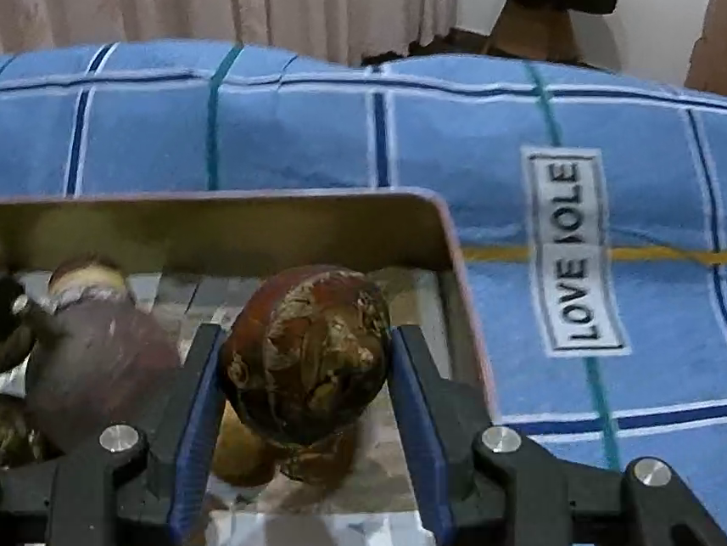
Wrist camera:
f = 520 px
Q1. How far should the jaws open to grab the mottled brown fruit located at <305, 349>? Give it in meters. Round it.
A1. 0.03 m

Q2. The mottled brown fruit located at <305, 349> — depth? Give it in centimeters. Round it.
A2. 10 cm

